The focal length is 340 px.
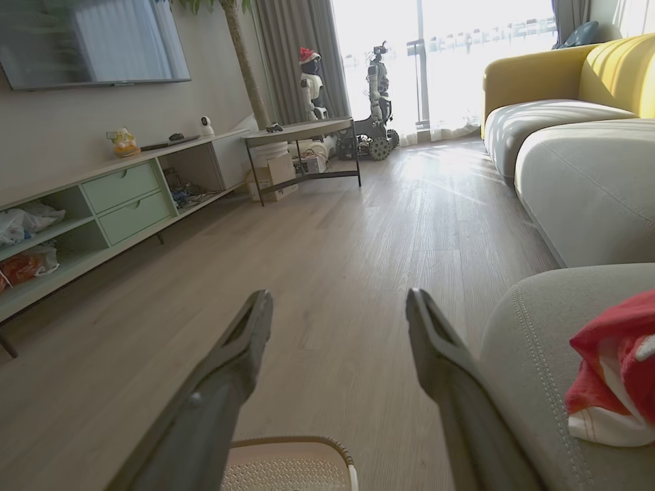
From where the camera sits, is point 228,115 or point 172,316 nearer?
point 172,316

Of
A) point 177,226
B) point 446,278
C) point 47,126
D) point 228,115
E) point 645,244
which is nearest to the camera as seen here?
point 645,244

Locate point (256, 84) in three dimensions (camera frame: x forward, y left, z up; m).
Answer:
(2.864, 0.591, 1.349)

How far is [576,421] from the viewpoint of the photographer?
266 millimetres

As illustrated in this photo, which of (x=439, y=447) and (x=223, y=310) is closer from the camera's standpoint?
(x=439, y=447)

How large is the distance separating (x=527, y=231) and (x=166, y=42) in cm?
251.2

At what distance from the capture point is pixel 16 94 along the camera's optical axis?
1516mm

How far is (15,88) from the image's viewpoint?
1.49 meters

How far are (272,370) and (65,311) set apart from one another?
1.14m

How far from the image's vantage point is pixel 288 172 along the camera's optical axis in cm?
255.3

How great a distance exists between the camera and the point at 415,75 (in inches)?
139.08

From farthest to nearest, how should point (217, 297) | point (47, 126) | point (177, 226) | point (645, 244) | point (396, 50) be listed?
point (396, 50) > point (177, 226) > point (47, 126) > point (217, 297) > point (645, 244)

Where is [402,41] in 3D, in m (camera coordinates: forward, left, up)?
(3.440, -0.768, 2.093)

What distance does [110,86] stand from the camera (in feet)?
6.38

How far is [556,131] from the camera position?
127.3 centimetres

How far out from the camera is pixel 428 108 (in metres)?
3.62

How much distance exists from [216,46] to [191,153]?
126.0cm

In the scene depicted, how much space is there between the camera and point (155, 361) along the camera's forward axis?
1027 millimetres

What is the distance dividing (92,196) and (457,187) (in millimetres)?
1850

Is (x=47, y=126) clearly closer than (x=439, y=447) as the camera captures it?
No

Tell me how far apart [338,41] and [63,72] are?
103.02 inches

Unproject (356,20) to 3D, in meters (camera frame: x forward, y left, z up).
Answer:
(3.474, -0.302, 2.321)

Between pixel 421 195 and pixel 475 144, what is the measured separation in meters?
1.40
